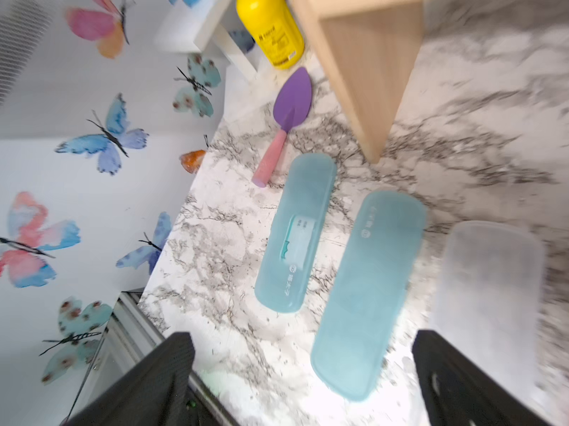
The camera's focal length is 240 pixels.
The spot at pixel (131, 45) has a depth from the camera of 45.1 centimeters.
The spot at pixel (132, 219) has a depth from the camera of 52.4 centimeters.
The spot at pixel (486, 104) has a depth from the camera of 26.9 centimeters.
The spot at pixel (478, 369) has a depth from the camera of 7.2 centimeters.
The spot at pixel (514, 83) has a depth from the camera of 26.0 centimeters.
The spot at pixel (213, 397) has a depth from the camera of 35.3 centimeters.
